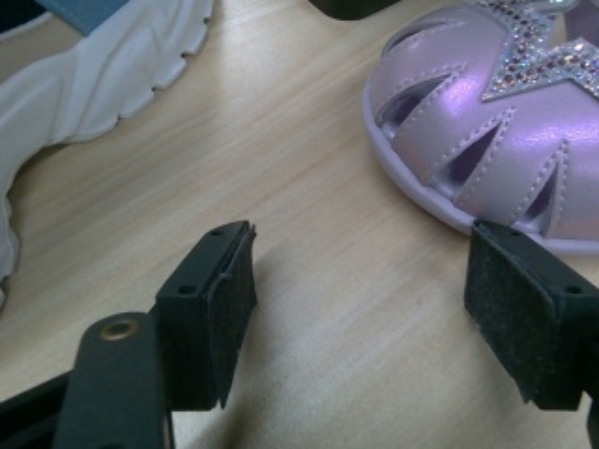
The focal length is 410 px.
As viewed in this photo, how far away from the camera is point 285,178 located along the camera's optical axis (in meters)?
0.127

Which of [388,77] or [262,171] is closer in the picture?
[388,77]

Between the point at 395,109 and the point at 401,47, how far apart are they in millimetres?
15

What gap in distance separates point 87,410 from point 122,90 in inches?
4.32

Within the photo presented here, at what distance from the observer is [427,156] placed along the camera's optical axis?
0.336ft

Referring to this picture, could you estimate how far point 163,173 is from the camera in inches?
5.10

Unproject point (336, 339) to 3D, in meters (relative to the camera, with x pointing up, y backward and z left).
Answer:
(-0.030, -0.104, -0.009)

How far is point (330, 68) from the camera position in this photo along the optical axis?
14.9 centimetres

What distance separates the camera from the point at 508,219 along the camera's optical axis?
0.087 metres

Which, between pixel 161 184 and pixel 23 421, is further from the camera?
pixel 161 184

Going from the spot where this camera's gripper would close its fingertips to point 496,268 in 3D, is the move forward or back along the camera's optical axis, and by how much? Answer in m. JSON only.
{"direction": "back", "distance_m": 0.035}

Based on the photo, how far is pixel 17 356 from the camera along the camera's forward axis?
10.6 cm

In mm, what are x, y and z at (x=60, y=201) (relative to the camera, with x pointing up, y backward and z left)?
(7, -126, 72)

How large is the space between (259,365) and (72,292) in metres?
0.055

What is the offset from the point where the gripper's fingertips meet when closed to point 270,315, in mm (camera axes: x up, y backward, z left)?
(-16, 5, 24)

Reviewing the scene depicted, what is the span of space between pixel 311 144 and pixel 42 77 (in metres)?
0.077

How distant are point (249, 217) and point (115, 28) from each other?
0.230 ft

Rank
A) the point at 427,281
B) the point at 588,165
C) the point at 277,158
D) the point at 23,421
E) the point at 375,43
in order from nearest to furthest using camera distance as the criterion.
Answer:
the point at 23,421 → the point at 588,165 → the point at 427,281 → the point at 277,158 → the point at 375,43

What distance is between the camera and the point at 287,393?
99 millimetres

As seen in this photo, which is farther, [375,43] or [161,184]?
[375,43]

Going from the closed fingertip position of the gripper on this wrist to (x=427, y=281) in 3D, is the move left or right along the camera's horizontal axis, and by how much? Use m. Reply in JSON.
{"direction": "right", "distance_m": 0.019}

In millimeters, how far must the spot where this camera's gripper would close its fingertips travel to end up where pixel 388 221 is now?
15

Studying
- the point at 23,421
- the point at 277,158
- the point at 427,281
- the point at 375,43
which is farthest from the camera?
the point at 375,43

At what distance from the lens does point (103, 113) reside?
132 millimetres

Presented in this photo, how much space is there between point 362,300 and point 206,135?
74 millimetres

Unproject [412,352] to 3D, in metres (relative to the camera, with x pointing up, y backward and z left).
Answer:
(-0.033, -0.102, -0.029)

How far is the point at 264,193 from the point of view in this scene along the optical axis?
12.5 cm
